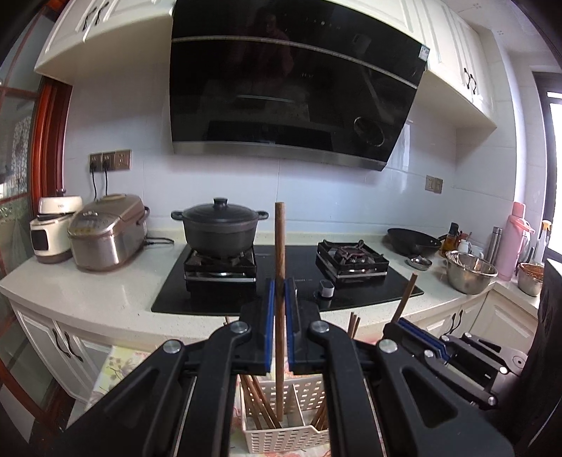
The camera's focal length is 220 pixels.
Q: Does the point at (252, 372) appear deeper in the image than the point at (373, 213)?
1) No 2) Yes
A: 1
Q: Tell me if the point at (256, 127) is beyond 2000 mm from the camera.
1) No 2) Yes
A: 1
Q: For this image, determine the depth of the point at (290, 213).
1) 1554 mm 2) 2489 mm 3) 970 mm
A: 3
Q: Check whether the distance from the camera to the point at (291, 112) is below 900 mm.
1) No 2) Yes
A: 2
